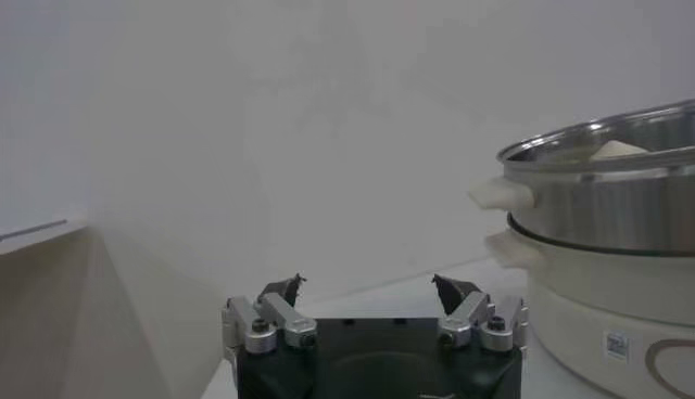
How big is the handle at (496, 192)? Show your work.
Physical size ≈ 6.7 cm
Endpoints: (469, 190), (533, 196)
Size in the image = √((533 − 469)² + (196 − 190)²) = 64 px
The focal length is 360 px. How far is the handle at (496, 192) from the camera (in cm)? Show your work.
Depth = focal length × physical size ÷ size in the image = 360 × 6.7 ÷ 64 = 37.7 cm
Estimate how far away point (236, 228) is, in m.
0.675
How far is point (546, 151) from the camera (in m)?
0.441
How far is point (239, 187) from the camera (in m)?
0.659
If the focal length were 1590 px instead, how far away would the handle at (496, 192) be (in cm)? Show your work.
Depth = focal length × physical size ÷ size in the image = 1590 × 6.7 ÷ 64 = 166.5 cm
